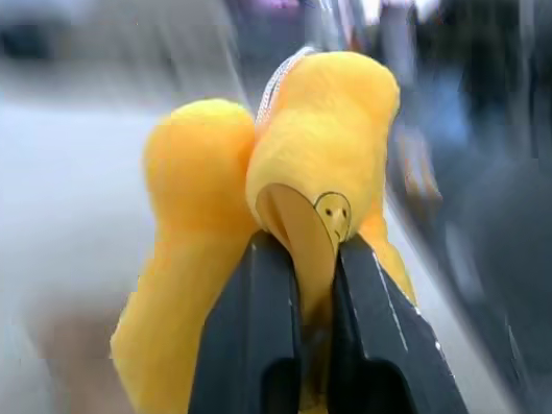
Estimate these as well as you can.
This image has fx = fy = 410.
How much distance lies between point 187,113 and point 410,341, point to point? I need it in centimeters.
roughly 7.9 cm
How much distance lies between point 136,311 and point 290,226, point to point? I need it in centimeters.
roughly 4.9 cm
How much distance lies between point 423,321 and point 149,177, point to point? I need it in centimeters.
roughly 8.0 cm
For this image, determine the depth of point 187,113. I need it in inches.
roughly 4.3 in
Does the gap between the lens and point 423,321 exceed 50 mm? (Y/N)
Y
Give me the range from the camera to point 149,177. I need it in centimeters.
roughly 11.3 cm
